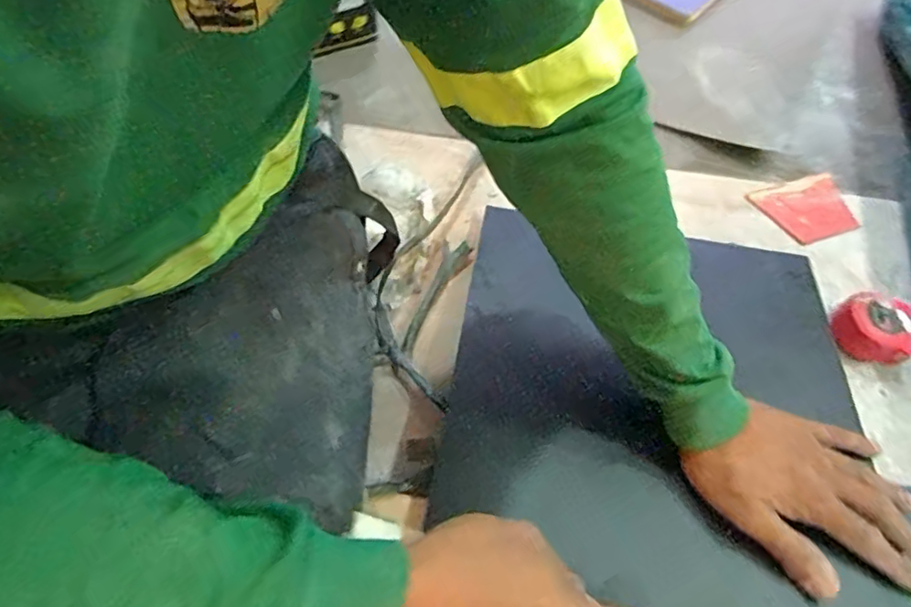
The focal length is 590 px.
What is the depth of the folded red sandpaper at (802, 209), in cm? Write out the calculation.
Edges: (746, 194), (859, 224)
Physical size ≈ 13.9 cm
Size in pixels = √((859 - 746)² + (224 - 194)²) = 117 px
Depth = focal length · physical size / size in pixels = 590 · 13.9 / 117 = 70.1 cm
